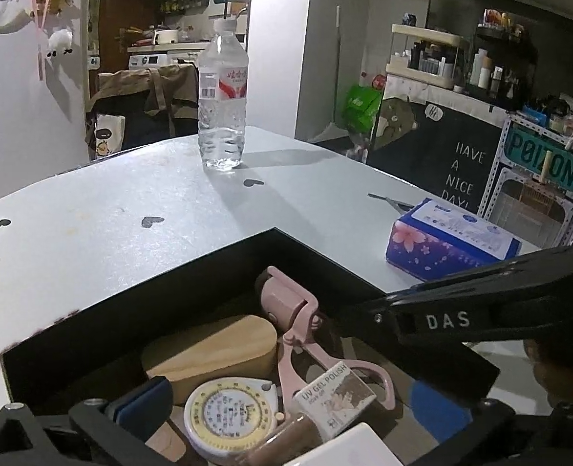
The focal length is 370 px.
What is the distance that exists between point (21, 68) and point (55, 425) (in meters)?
1.261

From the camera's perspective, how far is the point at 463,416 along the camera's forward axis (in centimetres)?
9.0

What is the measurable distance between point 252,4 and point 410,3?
86.2 centimetres

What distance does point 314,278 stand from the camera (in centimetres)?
23.7

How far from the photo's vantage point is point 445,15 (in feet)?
4.971

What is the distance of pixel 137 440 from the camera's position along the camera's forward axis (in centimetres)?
6.8

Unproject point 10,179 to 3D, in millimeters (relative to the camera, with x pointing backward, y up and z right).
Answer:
(-964, 226, -918)

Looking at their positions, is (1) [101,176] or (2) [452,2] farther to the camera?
(2) [452,2]

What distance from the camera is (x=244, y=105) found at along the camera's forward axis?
1.680 feet

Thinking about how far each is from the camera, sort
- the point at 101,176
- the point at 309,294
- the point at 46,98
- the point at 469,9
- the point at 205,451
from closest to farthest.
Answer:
the point at 205,451
the point at 309,294
the point at 101,176
the point at 46,98
the point at 469,9

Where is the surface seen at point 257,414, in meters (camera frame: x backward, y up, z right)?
(-0.180, -0.097, -0.016)

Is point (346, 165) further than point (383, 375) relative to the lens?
Yes

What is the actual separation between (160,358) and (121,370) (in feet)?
0.086

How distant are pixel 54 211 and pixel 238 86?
29.8 cm

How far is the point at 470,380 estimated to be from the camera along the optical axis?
0.544 feet

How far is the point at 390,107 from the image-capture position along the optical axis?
160.5 centimetres

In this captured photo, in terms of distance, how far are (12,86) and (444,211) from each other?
124.3 cm

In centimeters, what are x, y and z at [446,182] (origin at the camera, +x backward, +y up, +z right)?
(-148.6, 24.0, 69.4)

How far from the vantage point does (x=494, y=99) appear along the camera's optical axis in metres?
1.241

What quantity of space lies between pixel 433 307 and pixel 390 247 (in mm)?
212

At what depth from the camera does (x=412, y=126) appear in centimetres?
155.3

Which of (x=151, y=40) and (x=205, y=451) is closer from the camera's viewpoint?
(x=205, y=451)

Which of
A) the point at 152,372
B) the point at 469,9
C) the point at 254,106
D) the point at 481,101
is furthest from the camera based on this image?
the point at 254,106
